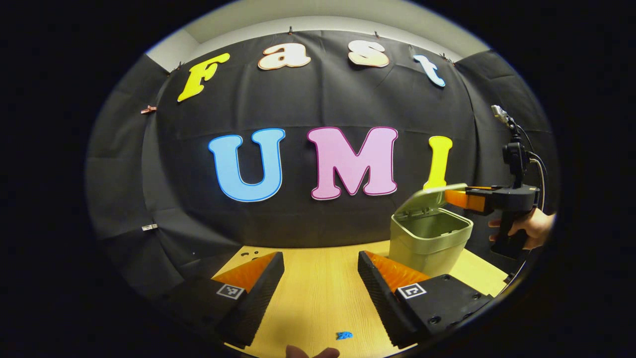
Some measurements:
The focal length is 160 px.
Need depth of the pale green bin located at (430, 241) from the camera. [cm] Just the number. 26.1
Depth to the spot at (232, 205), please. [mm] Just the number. 601
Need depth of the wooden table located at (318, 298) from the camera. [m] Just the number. 0.384
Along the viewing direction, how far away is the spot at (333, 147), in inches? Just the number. 22.4
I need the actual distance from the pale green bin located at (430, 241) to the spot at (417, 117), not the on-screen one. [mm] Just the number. 610
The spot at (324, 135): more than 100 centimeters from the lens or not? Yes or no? No
